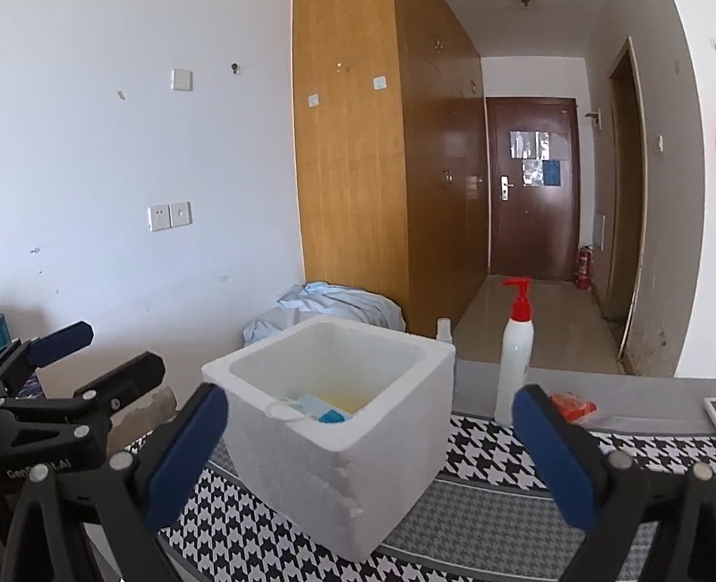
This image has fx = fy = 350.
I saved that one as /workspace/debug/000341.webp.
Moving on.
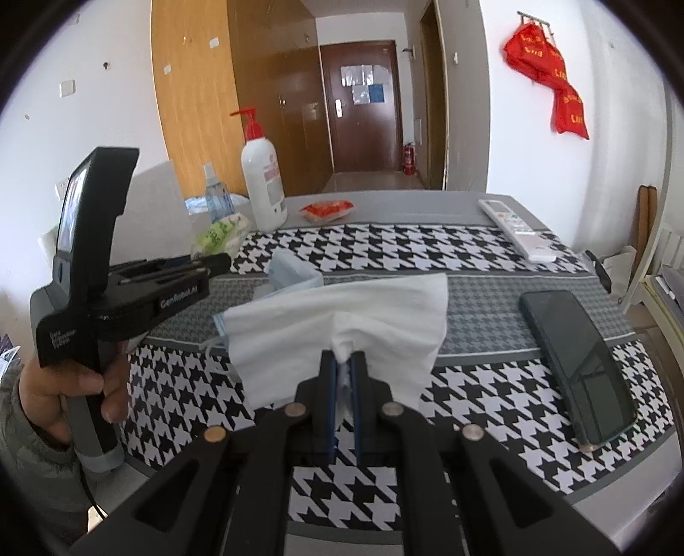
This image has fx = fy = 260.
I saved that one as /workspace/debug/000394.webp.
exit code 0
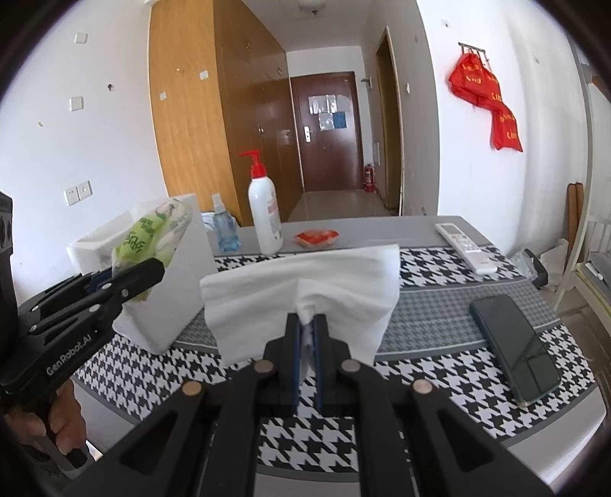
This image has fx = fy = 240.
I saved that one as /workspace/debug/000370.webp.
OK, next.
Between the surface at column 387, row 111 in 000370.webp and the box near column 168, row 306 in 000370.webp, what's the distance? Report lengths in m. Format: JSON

{"estimate_m": 2.79}

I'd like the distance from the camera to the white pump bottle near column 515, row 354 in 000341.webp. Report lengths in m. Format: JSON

{"estimate_m": 0.39}

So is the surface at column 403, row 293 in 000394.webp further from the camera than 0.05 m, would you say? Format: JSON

{"estimate": true}

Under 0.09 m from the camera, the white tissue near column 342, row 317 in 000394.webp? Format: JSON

{"estimate": false}

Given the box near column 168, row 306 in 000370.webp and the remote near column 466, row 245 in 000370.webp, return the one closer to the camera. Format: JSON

{"estimate": "box"}

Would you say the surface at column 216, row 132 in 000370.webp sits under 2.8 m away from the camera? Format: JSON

{"estimate": true}

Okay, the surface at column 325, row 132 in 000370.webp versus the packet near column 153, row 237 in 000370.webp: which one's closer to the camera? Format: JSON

{"estimate": "packet near column 153, row 237 in 000370.webp"}

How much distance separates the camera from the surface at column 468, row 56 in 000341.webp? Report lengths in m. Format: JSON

{"estimate_m": 2.53}

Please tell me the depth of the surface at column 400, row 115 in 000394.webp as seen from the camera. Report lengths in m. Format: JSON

{"estimate_m": 2.96}

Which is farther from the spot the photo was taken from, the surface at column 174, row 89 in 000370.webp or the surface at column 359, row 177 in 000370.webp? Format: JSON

{"estimate": "surface at column 359, row 177 in 000370.webp"}

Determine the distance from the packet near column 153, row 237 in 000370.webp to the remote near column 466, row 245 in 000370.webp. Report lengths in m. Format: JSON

{"estimate_m": 0.46}

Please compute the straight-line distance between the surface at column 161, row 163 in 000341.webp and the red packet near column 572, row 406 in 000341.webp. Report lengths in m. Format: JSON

{"estimate_m": 1.33}

